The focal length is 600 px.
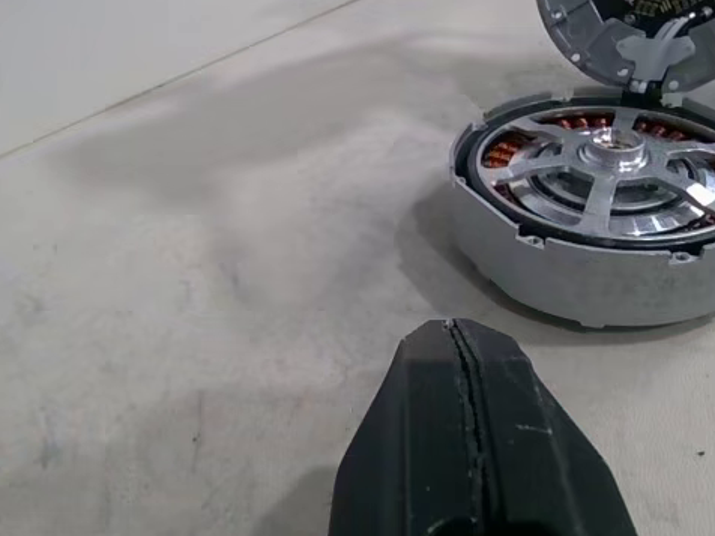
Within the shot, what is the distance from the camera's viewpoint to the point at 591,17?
0.598ft

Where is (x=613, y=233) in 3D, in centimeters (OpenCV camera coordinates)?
(6.4, -0.9, 14.5)

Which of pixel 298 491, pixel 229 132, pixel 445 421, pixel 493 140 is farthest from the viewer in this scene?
pixel 229 132

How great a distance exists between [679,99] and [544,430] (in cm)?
15.8

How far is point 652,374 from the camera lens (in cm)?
14.5

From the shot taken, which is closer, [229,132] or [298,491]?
[298,491]

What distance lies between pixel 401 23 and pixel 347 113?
0.116m

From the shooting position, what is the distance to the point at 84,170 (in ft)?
0.840

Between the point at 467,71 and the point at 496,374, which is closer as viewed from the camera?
the point at 496,374

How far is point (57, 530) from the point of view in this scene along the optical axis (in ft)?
0.423

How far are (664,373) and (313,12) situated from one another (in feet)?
1.053

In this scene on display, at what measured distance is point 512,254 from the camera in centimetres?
15.4

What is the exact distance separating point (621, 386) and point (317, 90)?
0.206 meters

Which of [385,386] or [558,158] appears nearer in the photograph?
[385,386]

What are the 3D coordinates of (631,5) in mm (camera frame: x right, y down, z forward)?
(84, -80, 176)

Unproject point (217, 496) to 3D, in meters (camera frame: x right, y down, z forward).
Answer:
(-0.032, 0.052, 0.132)

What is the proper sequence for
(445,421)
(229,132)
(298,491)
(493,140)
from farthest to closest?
1. (229,132)
2. (493,140)
3. (298,491)
4. (445,421)

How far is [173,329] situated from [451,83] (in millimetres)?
178

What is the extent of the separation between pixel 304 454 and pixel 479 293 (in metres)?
0.069

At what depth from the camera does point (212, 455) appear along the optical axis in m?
0.141

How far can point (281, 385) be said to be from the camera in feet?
0.510

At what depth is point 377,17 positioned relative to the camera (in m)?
0.362

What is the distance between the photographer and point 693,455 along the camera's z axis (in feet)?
0.419
